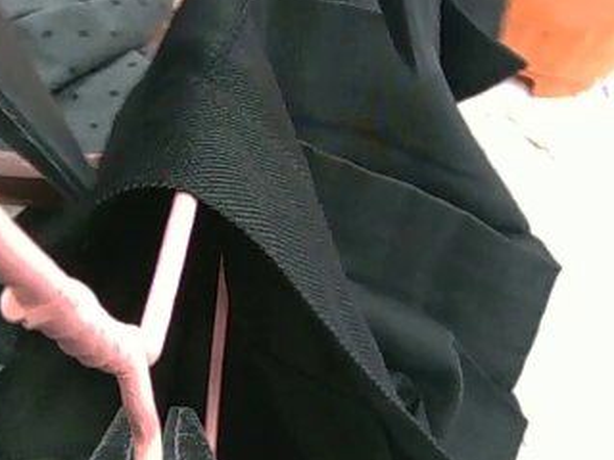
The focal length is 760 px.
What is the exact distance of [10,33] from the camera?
0.17 meters

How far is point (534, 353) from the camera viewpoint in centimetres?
46.4

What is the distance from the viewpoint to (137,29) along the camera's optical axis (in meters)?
0.45

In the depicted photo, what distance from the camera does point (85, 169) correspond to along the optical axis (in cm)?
17.8

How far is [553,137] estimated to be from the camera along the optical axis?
0.56 metres

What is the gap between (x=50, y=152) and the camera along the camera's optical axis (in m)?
0.16

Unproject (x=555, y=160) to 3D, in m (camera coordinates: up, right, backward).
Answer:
(0.045, 0.166, -0.551)

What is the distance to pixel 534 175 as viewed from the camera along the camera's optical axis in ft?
1.75

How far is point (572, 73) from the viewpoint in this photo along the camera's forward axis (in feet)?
1.82

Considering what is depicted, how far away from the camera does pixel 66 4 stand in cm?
42.1

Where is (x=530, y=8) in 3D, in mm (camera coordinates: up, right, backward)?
(135, 136, -513)

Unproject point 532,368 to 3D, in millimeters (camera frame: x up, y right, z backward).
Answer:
(-82, 130, -457)

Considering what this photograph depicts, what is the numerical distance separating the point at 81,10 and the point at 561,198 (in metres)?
0.33
